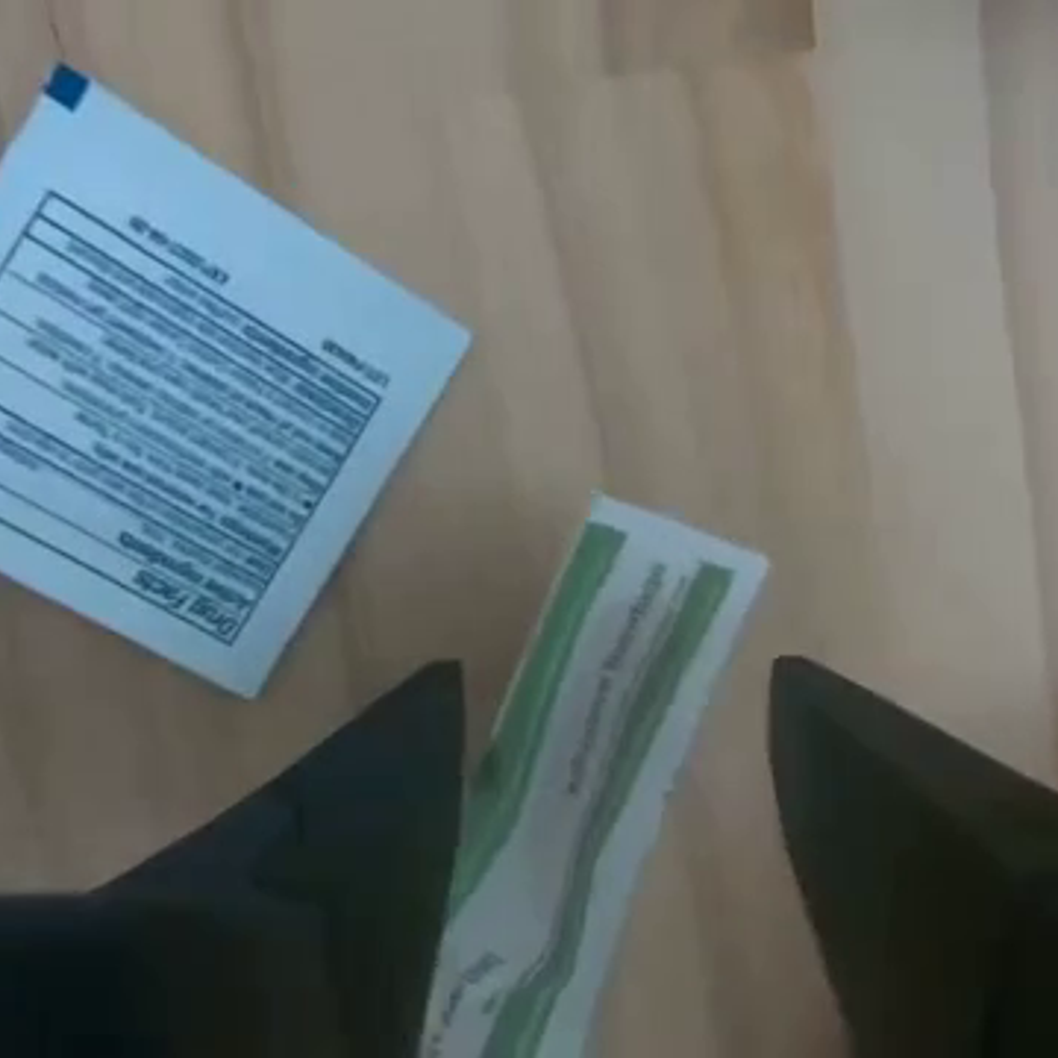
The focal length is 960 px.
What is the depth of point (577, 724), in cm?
11.2
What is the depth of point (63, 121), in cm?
9.8
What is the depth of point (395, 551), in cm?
11.1
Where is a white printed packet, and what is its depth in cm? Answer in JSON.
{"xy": [148, 412], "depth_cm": 10.3}
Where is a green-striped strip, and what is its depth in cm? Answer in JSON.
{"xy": [598, 721], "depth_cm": 11.2}
